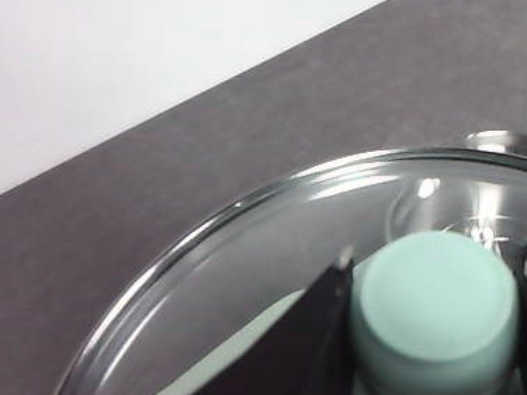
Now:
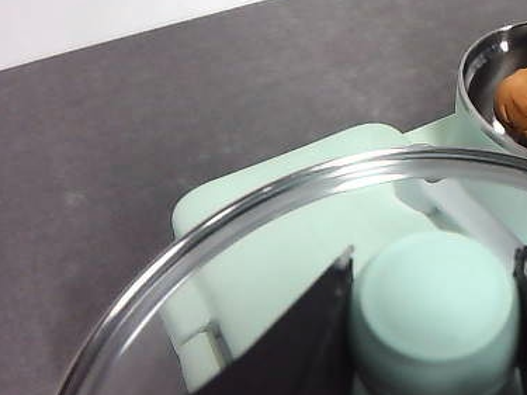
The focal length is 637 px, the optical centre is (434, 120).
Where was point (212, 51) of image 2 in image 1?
[98, 196]
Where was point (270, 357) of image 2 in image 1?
on the gripper
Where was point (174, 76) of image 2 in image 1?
[57, 239]
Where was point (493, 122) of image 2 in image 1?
hidden
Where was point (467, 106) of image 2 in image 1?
hidden
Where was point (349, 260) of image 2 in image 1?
on the gripper
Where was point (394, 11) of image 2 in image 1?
[298, 105]
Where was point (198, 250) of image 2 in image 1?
moved
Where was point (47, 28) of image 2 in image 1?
out of view
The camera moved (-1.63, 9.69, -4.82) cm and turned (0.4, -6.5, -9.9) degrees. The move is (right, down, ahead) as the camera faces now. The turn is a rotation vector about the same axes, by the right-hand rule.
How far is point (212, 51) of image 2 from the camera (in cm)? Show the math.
Same point in image 1: (98, 196)
Lens distortion: small
Corrected for the turn = (98, 196) rotated by (-0.4, 6.5, 9.9) degrees = (177, 147)
Shift in y = 147 - 51 = 96 px
Pixels from centre = 147 - 120 = 27 px
Depth = (focal length · move down - pixels from centre · move ahead) / shift = (637 · 9.69 - 27 · (-4.82)) / 96 = (6172.53 - (-130.14)) / 96 = 6302.67 / 96 = 65.7 cm
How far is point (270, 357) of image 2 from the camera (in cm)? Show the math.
Same point in image 1: it moves with the camera, so can't triangulate
Depth by eye ≈ 8.4 cm
